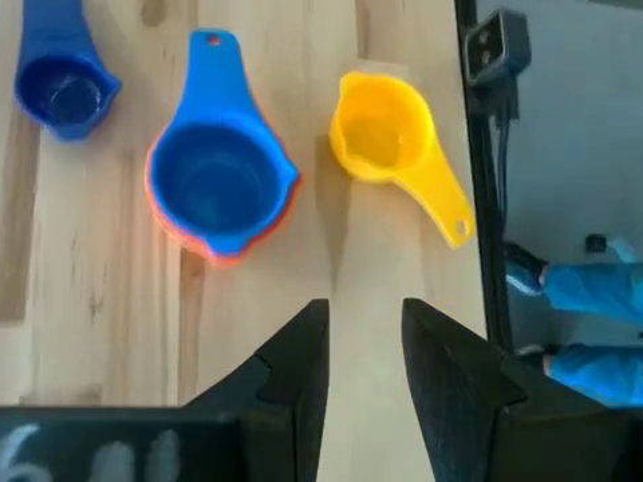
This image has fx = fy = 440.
The point at (560, 70) is at a depth of 1511mm.
From where the picture was taken, the point at (395, 206) is about 336mm away.
The distance between the camera and the point at (46, 267) comes out to 269mm.
